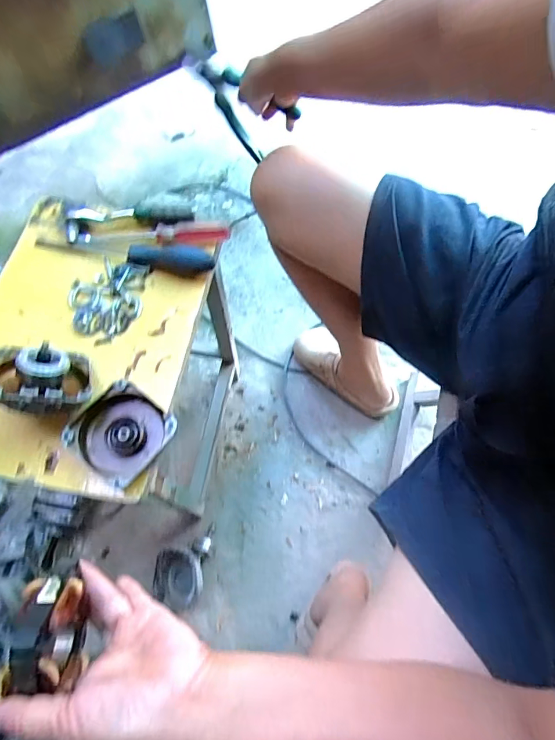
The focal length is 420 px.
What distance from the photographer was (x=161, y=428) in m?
0.399

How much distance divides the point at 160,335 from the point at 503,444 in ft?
1.145

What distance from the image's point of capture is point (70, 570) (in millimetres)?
311

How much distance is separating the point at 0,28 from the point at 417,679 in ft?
3.879

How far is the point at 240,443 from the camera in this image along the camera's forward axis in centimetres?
82.5

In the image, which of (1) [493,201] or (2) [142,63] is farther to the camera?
(2) [142,63]

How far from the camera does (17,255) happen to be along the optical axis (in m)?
0.489

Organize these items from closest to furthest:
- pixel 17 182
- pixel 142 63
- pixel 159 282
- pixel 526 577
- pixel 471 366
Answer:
pixel 526 577 → pixel 471 366 → pixel 159 282 → pixel 142 63 → pixel 17 182

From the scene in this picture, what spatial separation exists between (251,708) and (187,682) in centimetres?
4.1

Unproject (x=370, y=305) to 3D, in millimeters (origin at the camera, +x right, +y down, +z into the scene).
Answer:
(126, -87, 562)

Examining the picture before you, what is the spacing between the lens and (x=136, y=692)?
0.240 meters

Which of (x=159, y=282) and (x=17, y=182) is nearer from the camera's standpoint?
(x=159, y=282)

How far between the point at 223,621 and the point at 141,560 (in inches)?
7.23

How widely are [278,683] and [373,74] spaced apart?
0.503 metres

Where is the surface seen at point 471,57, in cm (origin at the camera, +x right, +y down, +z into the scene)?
(14.4, -23.1, 30.8)

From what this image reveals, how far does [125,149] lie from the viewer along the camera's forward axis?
118.2 cm

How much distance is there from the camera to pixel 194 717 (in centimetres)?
23.5

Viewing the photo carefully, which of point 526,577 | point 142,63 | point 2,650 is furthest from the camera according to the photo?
point 142,63

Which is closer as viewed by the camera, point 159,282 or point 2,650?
point 159,282

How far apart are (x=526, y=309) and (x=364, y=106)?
10.43 inches

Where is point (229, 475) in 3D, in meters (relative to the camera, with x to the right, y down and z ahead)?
(-0.093, 0.203, 0.800)

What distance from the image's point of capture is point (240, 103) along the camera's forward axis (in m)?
0.612

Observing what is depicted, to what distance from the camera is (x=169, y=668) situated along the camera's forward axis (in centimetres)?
25.4
